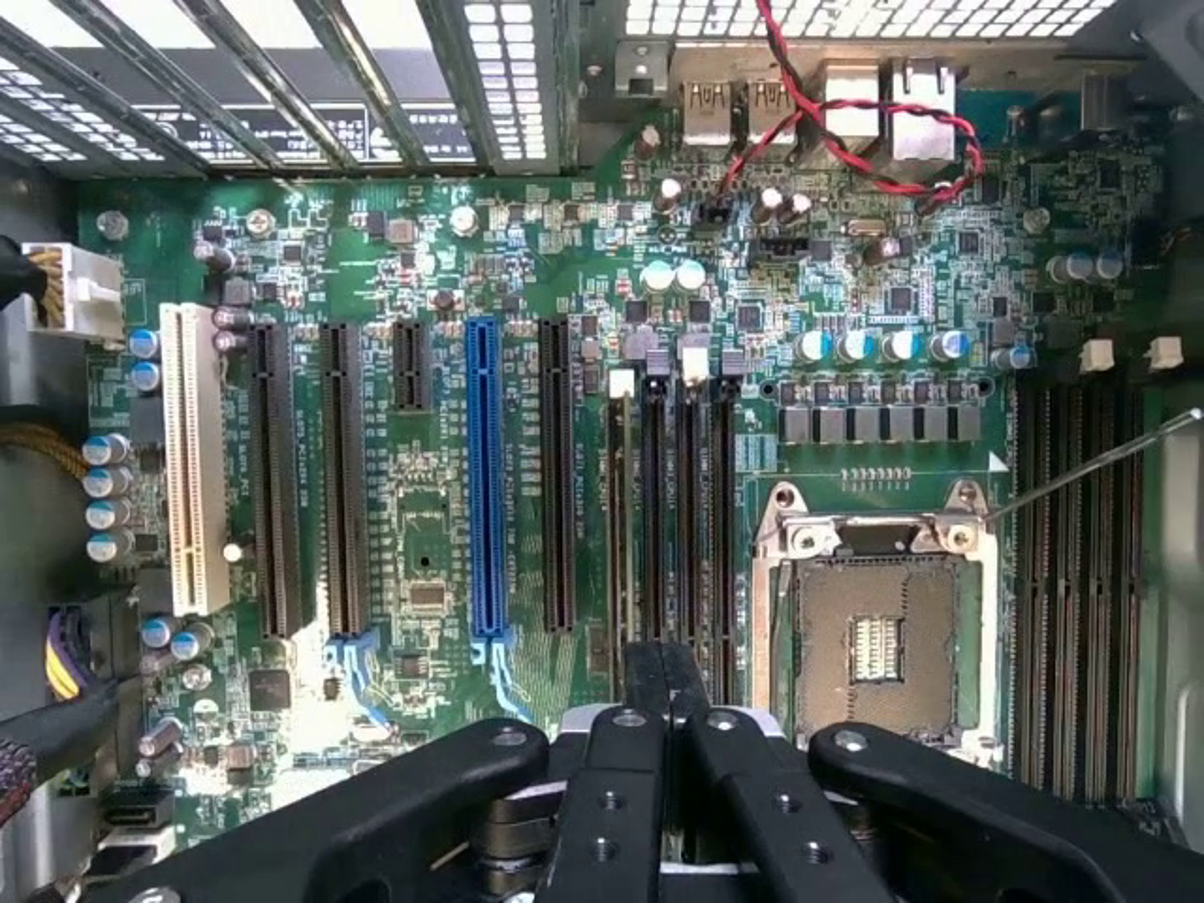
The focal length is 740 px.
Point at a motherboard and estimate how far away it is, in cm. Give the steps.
Location: (471, 433)
Opposite edges: (117, 508), (1022, 425)
Apparent span = sqrt((1022 - 117)**2 + (508 - 425)**2) = 909 px
Real span ~ 27.1 cm
Depth = focal length * real span / apparent span = 740 * 27.1 / 909 = 22.1 cm
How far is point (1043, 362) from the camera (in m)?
0.222
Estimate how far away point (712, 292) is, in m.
0.219
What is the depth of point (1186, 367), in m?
0.217
